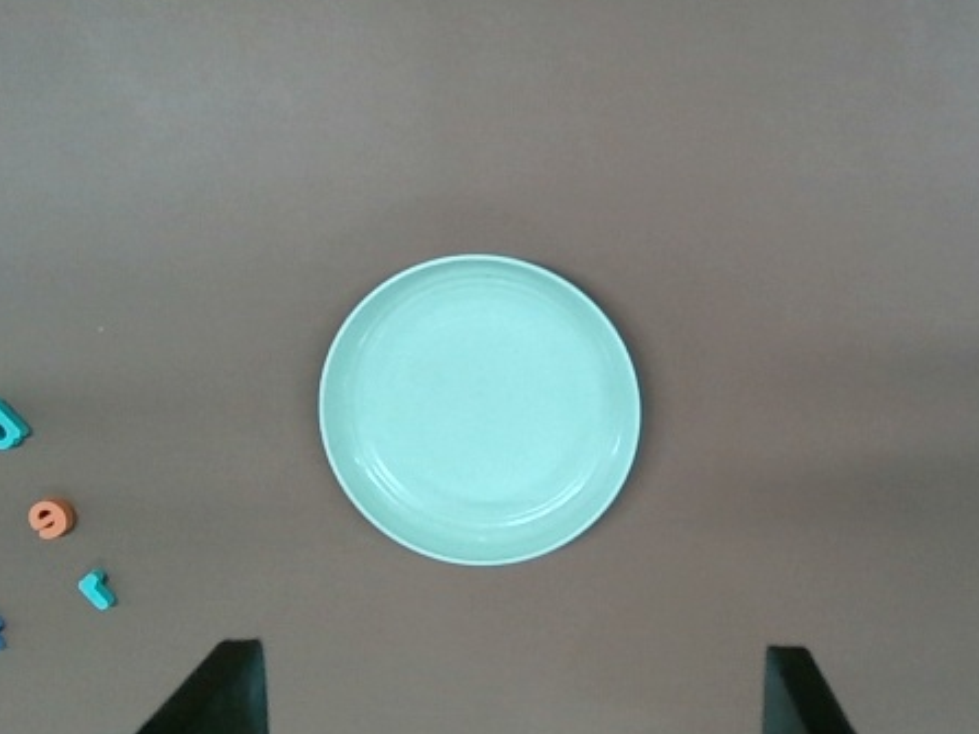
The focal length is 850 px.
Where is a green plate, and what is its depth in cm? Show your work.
Position in the image: (478, 386)
Edges: (320, 410), (638, 410)
Span in the image = 638 - 320 = 318 px
True span ≈ 19.8 cm
Depth = focal length * true span / span in the image = 850 * 19.8 / 318 = 52.9 cm
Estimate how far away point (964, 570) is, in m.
0.559
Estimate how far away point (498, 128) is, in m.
0.513
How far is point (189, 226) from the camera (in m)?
0.530
